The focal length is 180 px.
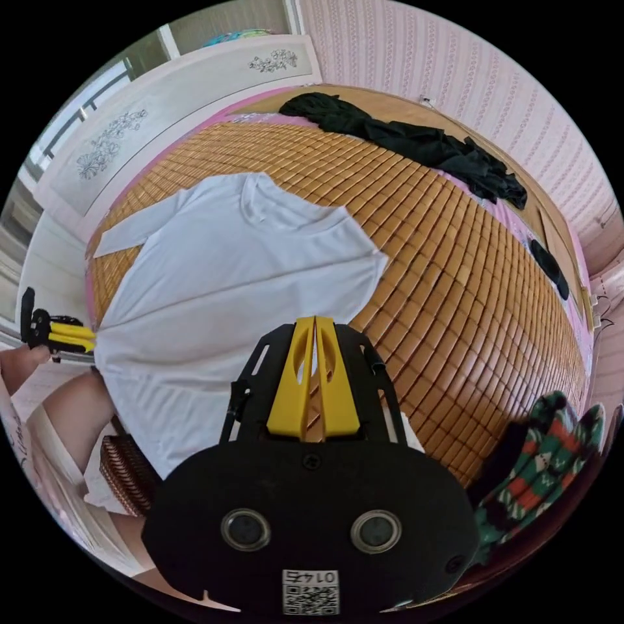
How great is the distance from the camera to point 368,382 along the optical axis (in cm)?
7.3

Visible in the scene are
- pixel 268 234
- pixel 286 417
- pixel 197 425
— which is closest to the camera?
pixel 286 417

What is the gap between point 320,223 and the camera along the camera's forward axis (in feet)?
0.824

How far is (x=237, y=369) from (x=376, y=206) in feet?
1.060

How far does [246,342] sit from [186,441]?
0.596 ft

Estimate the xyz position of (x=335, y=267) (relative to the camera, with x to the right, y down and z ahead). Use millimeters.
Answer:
(31, -67, 233)

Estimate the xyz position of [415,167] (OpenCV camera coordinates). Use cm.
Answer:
(22.9, -33.5, 28.2)

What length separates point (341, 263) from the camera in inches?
9.23

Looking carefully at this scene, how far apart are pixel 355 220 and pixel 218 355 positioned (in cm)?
27.9

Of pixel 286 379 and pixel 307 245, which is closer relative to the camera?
pixel 286 379

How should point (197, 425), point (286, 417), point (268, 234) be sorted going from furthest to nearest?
point (268, 234) > point (197, 425) > point (286, 417)

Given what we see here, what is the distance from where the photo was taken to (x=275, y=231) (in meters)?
0.258

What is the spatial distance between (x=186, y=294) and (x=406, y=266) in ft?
1.089

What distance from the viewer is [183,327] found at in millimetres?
233

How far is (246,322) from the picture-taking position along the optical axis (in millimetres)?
230

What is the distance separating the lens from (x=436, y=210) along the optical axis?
0.249m

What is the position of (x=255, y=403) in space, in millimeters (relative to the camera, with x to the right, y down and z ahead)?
(-22, 33, 65)

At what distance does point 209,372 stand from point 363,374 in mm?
217

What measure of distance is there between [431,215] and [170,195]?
0.604m

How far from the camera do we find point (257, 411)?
2.45 inches

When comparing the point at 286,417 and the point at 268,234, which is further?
the point at 268,234

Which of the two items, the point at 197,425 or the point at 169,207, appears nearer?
the point at 197,425

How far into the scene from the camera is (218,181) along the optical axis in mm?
303
